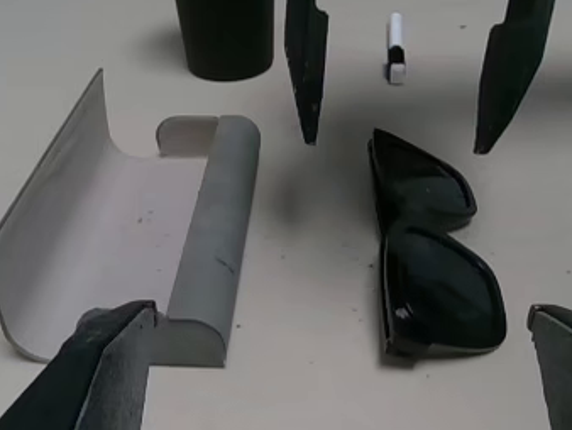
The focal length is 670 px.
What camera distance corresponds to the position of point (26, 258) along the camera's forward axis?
0.26m

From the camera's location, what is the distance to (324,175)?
13.82 inches

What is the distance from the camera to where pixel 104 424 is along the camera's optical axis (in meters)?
0.09

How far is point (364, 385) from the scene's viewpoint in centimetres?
23.8

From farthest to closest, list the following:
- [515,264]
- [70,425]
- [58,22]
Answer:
[58,22], [515,264], [70,425]

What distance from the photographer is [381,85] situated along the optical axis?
432 millimetres

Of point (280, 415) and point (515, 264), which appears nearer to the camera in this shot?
point (280, 415)

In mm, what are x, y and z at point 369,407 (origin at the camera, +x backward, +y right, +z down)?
(-230, 29, 67)

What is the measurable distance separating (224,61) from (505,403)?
0.943 ft

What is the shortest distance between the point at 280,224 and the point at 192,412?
0.11m

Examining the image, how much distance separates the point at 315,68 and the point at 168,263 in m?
0.11

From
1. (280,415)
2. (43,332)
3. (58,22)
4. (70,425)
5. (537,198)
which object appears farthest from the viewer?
(58,22)

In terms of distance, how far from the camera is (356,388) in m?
0.24

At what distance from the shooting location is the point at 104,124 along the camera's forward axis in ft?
1.15

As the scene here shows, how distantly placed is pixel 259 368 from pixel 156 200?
12.3 centimetres

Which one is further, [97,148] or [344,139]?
[344,139]

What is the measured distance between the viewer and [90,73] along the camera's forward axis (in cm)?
46.3

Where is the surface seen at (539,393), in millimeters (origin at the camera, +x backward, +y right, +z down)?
(-232, 89, 63)

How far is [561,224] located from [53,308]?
0.23 meters

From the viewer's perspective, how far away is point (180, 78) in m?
0.45

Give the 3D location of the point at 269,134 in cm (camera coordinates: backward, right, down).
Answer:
(-38.8, -0.9, -4.6)

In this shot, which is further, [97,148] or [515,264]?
[97,148]

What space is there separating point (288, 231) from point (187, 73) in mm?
189
